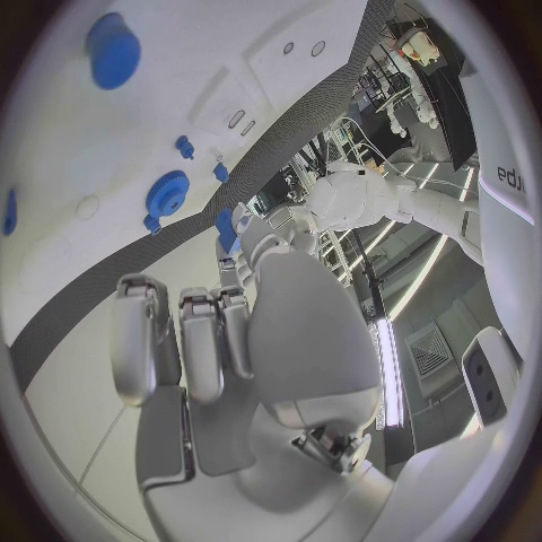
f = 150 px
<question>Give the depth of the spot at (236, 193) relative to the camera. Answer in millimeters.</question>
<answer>Maybe 466 mm.</answer>
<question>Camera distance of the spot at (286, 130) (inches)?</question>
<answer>About 11.7 in.</answer>
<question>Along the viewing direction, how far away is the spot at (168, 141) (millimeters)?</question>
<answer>It's about 108 mm away.</answer>
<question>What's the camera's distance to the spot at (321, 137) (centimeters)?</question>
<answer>About 57.6 cm from the camera.</answer>
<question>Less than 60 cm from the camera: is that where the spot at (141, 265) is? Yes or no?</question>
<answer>yes</answer>
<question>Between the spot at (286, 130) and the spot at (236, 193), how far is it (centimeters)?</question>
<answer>approx 22.9 cm</answer>
